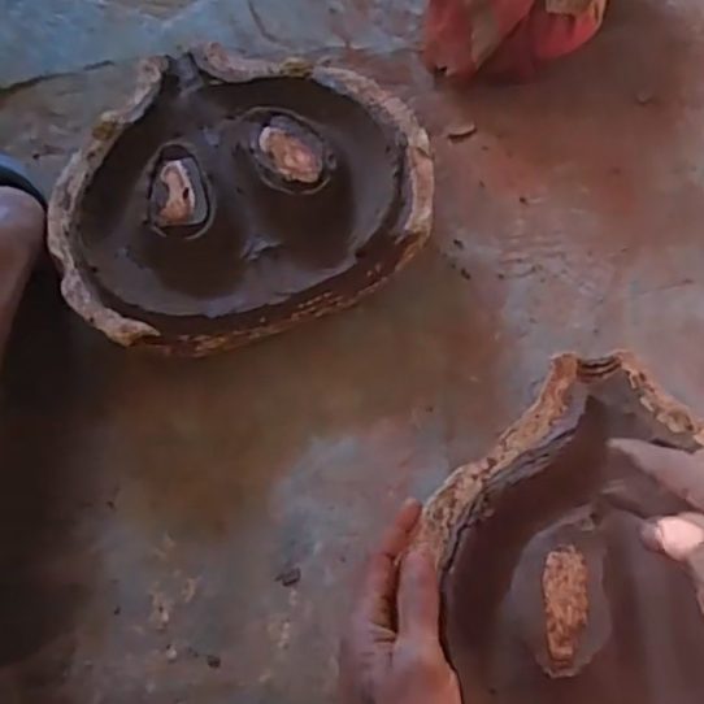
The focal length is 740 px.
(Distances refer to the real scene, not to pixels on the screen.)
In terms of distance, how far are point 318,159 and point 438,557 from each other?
0.974 feet

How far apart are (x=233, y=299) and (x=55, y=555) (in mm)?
204

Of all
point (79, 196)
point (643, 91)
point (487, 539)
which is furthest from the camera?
point (643, 91)

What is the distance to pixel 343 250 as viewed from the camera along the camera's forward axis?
0.54 metres

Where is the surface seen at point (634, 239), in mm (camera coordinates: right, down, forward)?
(223, -89, 586)

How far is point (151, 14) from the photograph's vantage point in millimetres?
689

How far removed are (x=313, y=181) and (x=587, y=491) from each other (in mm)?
285

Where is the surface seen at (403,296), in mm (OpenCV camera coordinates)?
(39, -42, 568)

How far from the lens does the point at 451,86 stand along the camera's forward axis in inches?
25.58

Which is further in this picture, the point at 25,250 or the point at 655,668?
the point at 25,250

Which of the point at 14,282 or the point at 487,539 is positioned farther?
the point at 14,282

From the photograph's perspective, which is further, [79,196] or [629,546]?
[79,196]

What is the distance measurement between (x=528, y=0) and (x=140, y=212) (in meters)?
0.35

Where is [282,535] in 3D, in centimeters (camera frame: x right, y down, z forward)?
(-4.6, 12.3, 49.5)

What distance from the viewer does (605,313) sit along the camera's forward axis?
56.2 centimetres

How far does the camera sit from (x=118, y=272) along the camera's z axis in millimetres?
514

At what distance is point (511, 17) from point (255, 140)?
0.23 metres

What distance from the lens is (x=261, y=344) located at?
54.8cm

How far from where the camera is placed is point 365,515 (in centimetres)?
50.1

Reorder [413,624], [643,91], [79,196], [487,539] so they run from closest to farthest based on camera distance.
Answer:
1. [413,624]
2. [487,539]
3. [79,196]
4. [643,91]

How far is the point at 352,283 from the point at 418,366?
0.256 ft

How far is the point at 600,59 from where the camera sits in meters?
0.66

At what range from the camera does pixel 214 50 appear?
0.62m
